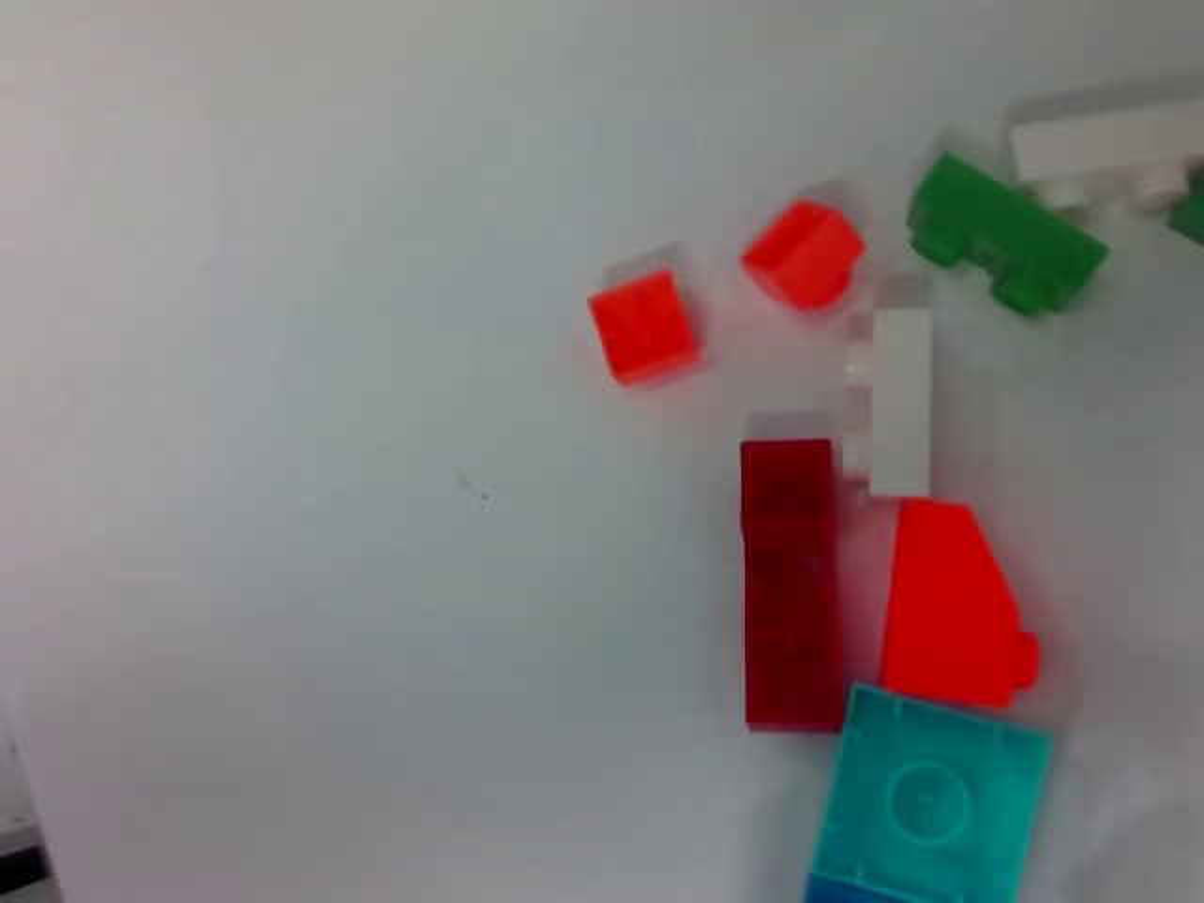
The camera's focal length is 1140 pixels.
Question: Hit the green block at pixel column 964, row 217 from its right side, as seen in the image: would it move toward the picture's middle?
Answer: yes

Question: In a coordinate system for this image where y increases upward, would the red block at pixel column 960, row 648 get a higher y value than the green block at pixel column 964, row 217?
Answer: no

Question: Scanning the photo from top to bottom, do you reach the red block at pixel column 960, row 648 before the white block at pixel column 1139, row 151?
Answer: no

